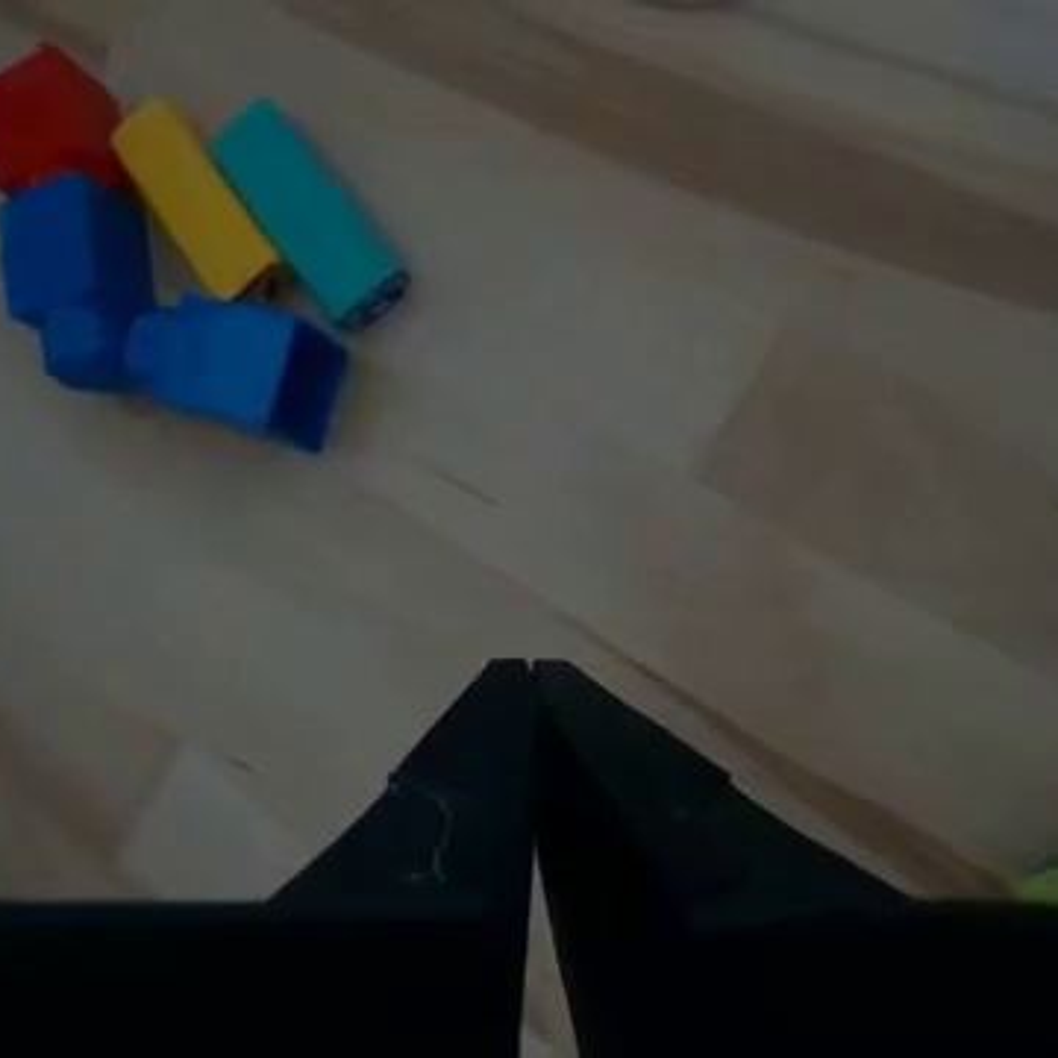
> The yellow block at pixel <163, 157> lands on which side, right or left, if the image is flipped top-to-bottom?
left
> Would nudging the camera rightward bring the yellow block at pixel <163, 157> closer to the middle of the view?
no
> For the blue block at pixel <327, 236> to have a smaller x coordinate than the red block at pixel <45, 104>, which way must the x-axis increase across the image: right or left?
left
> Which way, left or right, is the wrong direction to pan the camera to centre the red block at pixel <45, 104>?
right
